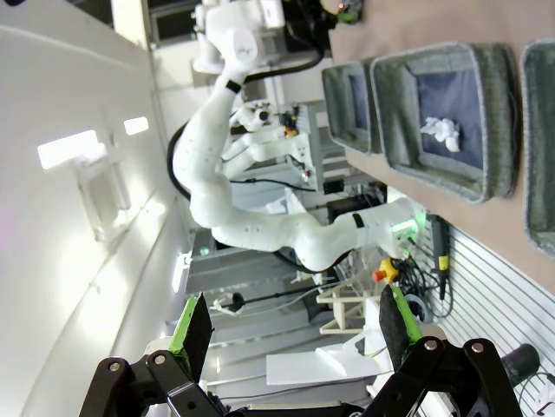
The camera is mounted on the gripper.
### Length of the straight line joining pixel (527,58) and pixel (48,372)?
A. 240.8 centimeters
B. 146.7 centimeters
A. 240.8 centimeters

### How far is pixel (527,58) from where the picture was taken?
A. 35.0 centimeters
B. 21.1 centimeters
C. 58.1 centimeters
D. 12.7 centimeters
B. 21.1 centimeters

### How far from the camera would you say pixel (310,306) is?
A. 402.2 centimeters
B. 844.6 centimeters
A. 402.2 centimeters

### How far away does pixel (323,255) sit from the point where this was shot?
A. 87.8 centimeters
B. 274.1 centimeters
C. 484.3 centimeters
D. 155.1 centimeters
A. 87.8 centimeters

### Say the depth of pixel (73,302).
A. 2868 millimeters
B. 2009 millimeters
B. 2009 millimeters

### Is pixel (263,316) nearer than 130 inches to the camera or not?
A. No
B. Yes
A. No

